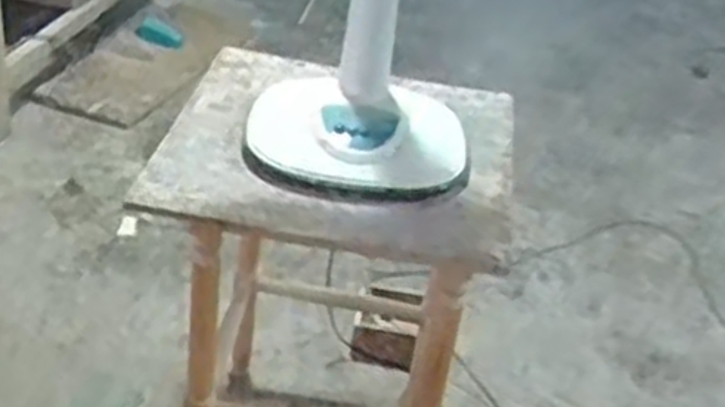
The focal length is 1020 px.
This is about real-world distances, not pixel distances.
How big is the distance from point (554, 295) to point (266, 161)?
4.573ft

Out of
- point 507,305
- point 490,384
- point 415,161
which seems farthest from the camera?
point 507,305

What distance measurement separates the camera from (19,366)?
6.920ft

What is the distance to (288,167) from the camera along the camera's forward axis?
151.4cm

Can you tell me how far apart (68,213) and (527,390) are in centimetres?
131.3

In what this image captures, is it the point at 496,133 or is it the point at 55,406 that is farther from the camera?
the point at 55,406

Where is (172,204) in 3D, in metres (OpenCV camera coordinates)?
(-0.266, 0.001, 1.407)

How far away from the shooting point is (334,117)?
1558 millimetres

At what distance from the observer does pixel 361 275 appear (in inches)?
95.80

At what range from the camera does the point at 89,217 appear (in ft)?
8.81

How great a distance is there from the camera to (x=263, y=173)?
152.7 cm

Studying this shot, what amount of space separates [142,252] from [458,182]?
1.21 metres

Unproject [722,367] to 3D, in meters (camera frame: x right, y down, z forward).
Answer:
(0.927, 0.425, 2.657)

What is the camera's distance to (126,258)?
8.316 ft

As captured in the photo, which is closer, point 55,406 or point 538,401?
point 55,406

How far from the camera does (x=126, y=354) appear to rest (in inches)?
88.66

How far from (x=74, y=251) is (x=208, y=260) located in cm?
105.3

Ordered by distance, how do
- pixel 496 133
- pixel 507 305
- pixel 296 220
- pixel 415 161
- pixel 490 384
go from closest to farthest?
pixel 296 220
pixel 415 161
pixel 496 133
pixel 490 384
pixel 507 305

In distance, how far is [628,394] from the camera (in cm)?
244.9

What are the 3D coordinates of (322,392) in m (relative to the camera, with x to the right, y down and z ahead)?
(-0.086, 0.409, 2.174)

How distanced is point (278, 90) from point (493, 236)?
16.91 inches

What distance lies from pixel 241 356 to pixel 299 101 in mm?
761
